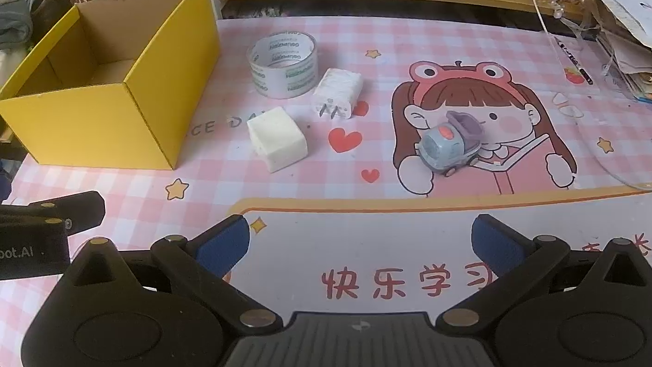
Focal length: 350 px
### For the open yellow cardboard box at (116, 115), the stationary target, which direction must the small grey toy car at (447, 148) be moved horizontally in the image?
A. right B. left
B.

### in this photo, which way does the open yellow cardboard box at (116, 115) have to slide to end up at the white plug charger at (337, 94): right or left?
A. left B. right
B.

### Is the open yellow cardboard box at (116, 115) to the right of the white foam block at (276, 140) or to the left of it, in the image?
A. left B. right
A.

### With the gripper camera view in mind, would the white foam block at (276, 140) be wider than 3 inches?
A. No B. Yes
A.

